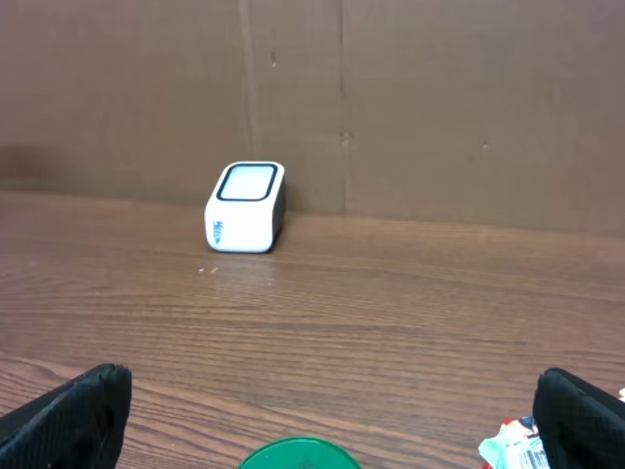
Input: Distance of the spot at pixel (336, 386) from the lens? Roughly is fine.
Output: 13 inches
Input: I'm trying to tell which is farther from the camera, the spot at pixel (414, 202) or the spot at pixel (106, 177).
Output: The spot at pixel (106, 177)
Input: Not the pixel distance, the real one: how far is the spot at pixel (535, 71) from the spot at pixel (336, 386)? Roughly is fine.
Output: 17 inches
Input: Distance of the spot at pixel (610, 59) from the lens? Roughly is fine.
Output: 18 inches
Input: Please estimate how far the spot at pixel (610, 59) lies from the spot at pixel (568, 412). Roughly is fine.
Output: 21 inches
